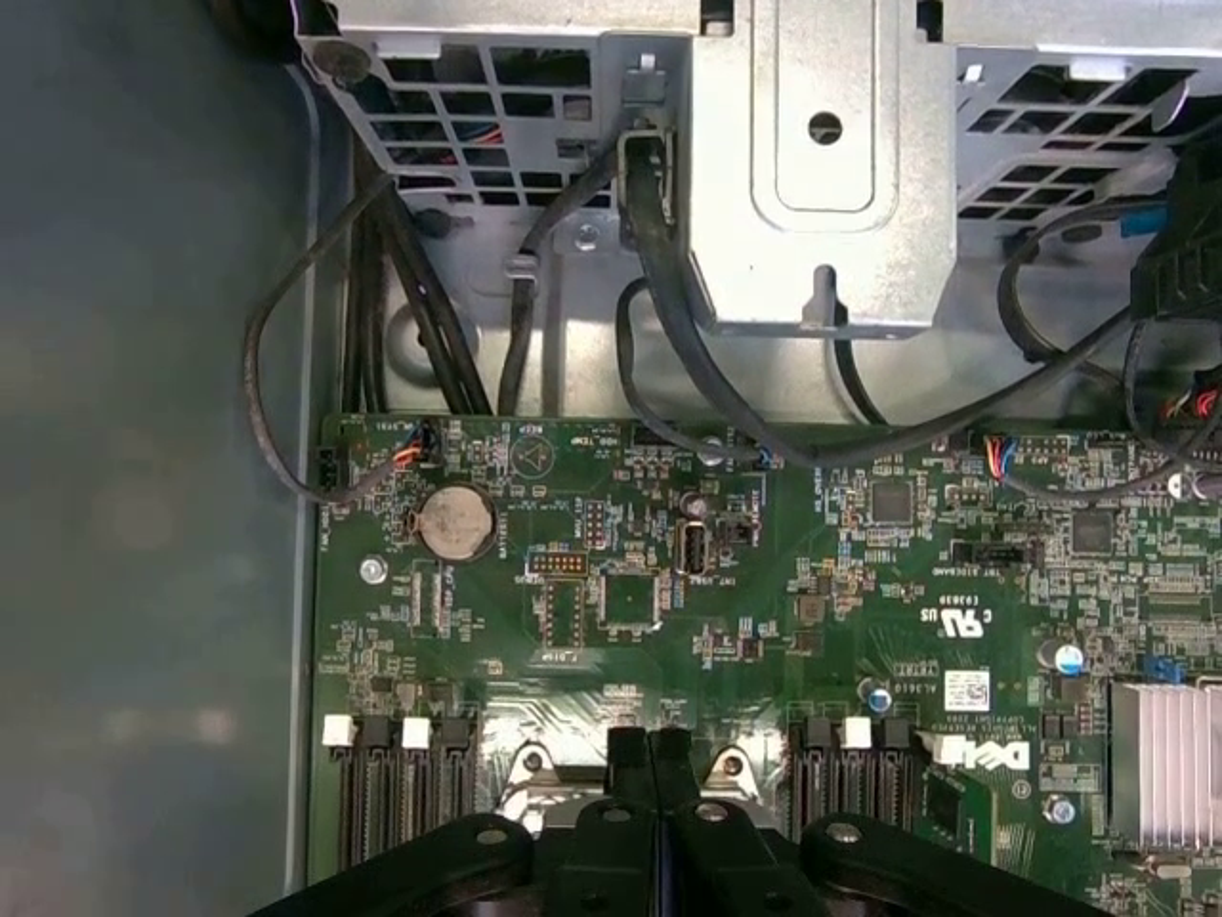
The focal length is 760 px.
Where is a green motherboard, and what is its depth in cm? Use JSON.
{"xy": [940, 654], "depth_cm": 21.3}
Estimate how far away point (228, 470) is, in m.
0.167
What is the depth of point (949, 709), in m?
0.212
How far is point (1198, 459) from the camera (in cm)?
19.8
